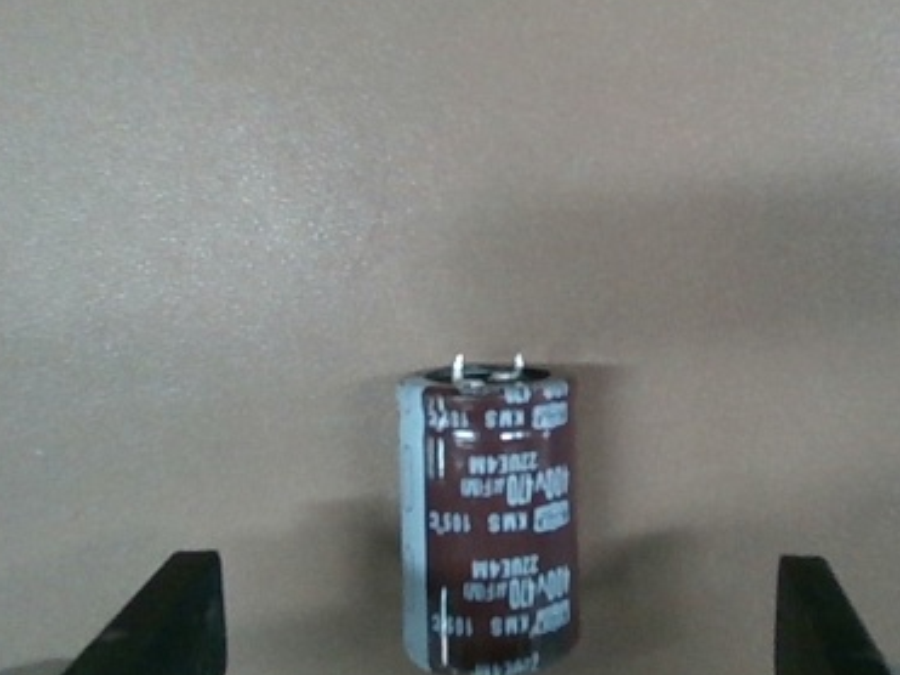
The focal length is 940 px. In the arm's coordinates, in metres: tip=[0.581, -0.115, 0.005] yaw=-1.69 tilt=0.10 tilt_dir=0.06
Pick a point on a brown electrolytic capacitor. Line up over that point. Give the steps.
Brown electrolytic capacitor: pixel (496, 518)
Spot straight below the gripper: (499, 606)
Error right in the picture: about 0.002 m
Error up in the picture: about 0.020 m
Picture right, in the arm's axes = (cos(yaw), sin(yaw)) = (cos(-1.69), sin(-1.69)) = (-0.119, -0.993)
Picture up, in the arm's axes = (-sin(yaw), cos(yaw)) = (0.993, -0.119)
Move = error right * picture right + error up * picture up = 0.002 * (-0.119, -0.993) + 0.020 * (0.993, -0.119) = (0.020, -0.004) m
Goal = tip + move = (0.581, -0.115) + (0.020, -0.004) = (0.601, -0.119) m
Distance to move = sqrt(0.020^2 + (-0.004)^2) = 0.02040 m
Already lined up (within 0.02 m)? 0.02040 >= 0.02, so no
